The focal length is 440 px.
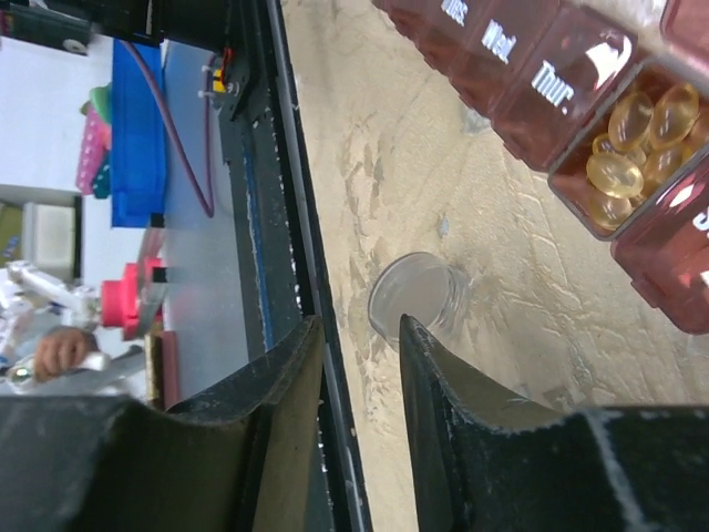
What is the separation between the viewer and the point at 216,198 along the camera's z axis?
0.488 meters

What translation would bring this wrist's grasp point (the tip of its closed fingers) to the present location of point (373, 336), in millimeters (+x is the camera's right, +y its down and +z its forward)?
(7, 16, 86)

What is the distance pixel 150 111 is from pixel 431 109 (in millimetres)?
738

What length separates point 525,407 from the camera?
0.238ft

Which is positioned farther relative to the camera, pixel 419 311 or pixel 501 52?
pixel 419 311

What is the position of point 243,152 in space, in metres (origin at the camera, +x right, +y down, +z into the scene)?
(-0.112, -0.112, 0.404)

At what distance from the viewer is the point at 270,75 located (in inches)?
14.70

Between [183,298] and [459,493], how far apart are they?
64.9 centimetres

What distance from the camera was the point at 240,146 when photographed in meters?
0.411

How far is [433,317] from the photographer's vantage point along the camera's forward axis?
0.184m

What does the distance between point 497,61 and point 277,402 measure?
12.1 cm

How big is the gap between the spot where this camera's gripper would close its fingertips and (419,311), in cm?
4.2

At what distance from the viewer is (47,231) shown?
2.128 m

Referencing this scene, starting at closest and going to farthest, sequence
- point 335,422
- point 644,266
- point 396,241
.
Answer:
point 644,266, point 396,241, point 335,422

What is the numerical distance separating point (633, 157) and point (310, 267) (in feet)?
0.766

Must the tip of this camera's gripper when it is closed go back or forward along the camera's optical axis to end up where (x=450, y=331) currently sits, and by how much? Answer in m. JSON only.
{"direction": "forward", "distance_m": 0.036}

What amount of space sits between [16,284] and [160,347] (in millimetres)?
533

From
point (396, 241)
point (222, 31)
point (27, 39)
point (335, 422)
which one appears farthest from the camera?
point (27, 39)

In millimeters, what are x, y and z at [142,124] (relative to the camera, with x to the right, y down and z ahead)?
(-386, -258, 754)

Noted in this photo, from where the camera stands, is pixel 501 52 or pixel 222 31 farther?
pixel 222 31

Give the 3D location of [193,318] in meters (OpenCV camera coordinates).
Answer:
(-0.229, 0.062, 0.585)

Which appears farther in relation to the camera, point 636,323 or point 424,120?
point 424,120

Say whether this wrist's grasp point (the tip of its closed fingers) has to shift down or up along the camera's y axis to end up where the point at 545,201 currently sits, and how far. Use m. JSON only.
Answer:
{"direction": "up", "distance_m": 0.042}

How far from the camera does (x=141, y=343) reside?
102.8 cm

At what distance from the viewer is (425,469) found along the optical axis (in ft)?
0.293

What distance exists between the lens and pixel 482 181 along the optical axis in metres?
0.172
